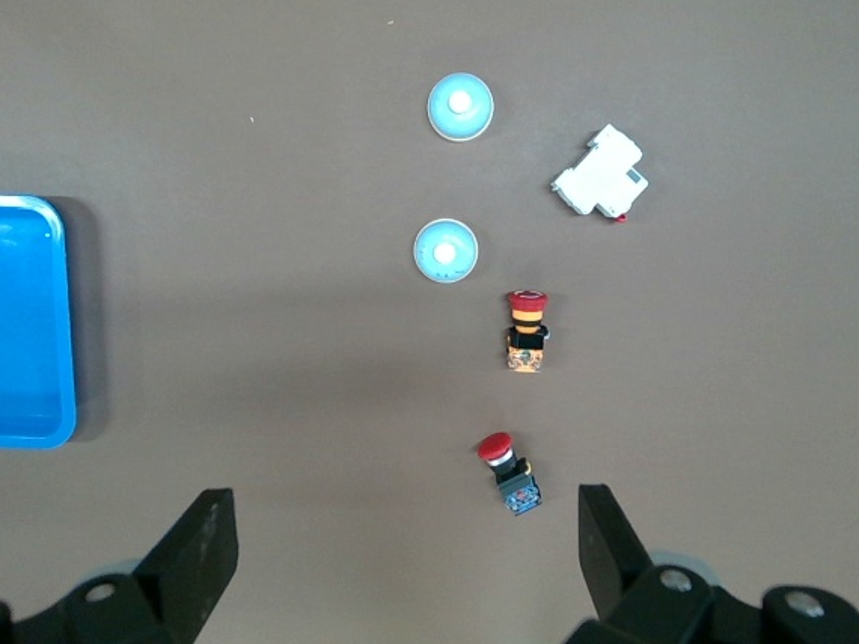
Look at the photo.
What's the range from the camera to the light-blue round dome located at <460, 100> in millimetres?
That's 539 millimetres.

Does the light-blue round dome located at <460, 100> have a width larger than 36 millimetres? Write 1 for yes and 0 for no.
1

